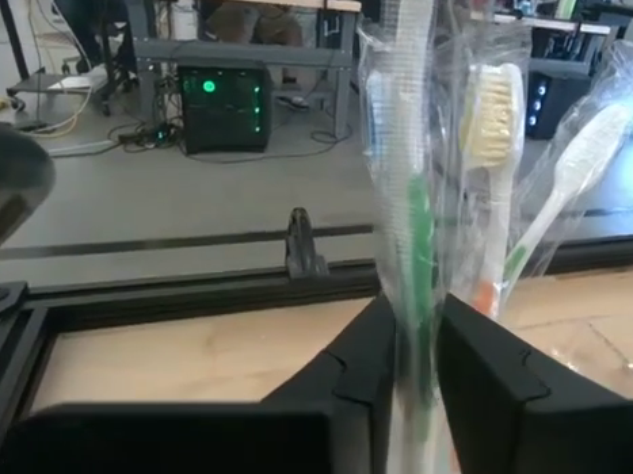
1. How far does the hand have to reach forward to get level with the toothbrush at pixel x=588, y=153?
approximately 4.0 centimetres
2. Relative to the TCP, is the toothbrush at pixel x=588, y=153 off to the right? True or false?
true
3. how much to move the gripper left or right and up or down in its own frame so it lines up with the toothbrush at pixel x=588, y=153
right 5.6 centimetres, then up 3.2 centimetres
